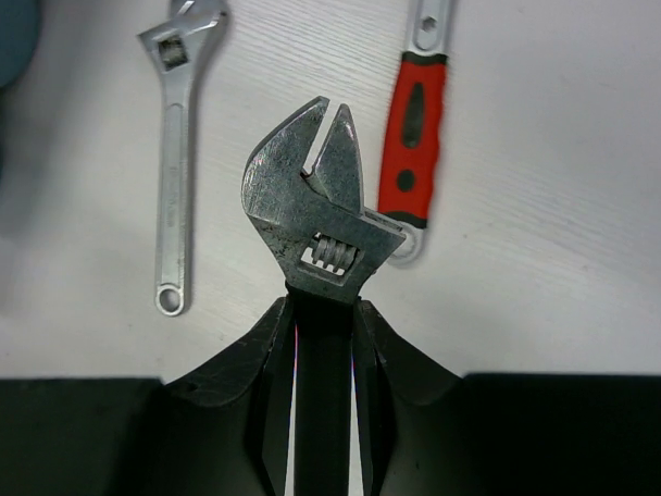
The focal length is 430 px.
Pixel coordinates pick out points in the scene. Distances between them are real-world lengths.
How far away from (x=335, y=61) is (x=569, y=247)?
19.1 cm

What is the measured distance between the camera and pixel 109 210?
33.1 centimetres

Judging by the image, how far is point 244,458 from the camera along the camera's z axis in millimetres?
62

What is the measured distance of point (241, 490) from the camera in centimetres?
6.8

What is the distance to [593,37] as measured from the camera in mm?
251

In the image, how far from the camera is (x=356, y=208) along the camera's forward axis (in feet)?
0.399

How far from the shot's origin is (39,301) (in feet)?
1.166

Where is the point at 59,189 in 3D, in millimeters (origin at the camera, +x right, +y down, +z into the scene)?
(-219, -47, 339)

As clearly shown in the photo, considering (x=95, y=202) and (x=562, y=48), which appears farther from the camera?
(x=95, y=202)

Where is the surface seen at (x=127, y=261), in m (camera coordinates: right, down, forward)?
(-0.159, 0.011, 0.333)

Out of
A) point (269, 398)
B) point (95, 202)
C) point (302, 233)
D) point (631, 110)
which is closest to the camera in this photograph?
point (269, 398)

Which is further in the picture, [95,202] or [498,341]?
[95,202]

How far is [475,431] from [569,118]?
273 millimetres

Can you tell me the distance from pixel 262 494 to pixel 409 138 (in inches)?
8.92

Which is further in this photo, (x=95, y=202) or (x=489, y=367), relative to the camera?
(x=95, y=202)

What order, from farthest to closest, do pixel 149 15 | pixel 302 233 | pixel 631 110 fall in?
pixel 149 15 > pixel 631 110 > pixel 302 233

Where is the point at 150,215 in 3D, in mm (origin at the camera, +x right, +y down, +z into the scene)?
(-137, -25, 324)

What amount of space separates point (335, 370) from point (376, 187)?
0.170 m

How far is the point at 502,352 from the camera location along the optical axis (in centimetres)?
28.1

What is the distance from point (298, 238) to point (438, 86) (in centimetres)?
18.1

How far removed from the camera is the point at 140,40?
0.301 m

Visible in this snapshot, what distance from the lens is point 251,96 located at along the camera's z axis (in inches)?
11.69

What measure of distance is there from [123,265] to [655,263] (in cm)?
36.6
